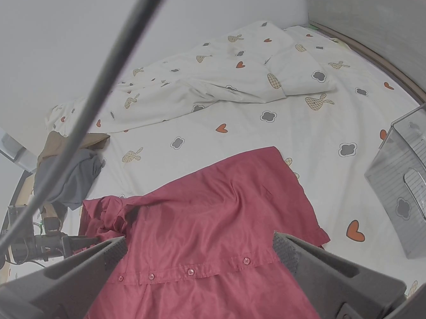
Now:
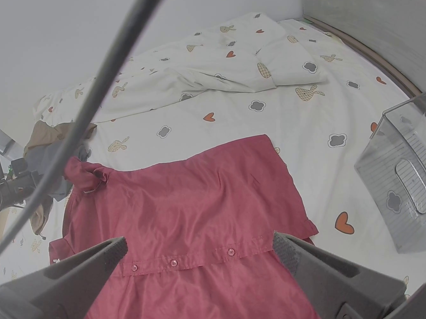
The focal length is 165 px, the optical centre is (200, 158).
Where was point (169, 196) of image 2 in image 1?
[185, 207]
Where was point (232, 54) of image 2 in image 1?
[242, 64]
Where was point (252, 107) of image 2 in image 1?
[264, 117]
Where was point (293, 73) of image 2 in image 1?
[303, 83]
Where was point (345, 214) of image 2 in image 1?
[356, 222]
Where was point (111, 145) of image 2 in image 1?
[125, 156]
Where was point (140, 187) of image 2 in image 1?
[155, 198]
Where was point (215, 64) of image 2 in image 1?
[226, 75]
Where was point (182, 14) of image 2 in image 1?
[190, 24]
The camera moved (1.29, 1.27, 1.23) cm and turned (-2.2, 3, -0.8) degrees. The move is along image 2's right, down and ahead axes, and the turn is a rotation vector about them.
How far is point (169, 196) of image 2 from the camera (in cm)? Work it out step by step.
Match in image 1: (185, 207)
Lens distortion: small
Without the rotation = (185, 207) rotated by (2.2, -3, 0.8) degrees = (176, 200)
Disparity in x = 176 − 169 = 7 px, too small to triangulate
Estimated depth ≈ 35.8 cm
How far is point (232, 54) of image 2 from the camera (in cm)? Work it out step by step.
Match in image 1: (242, 64)
Lens distortion: too large to triangulate
Estimated depth ≈ 53.3 cm
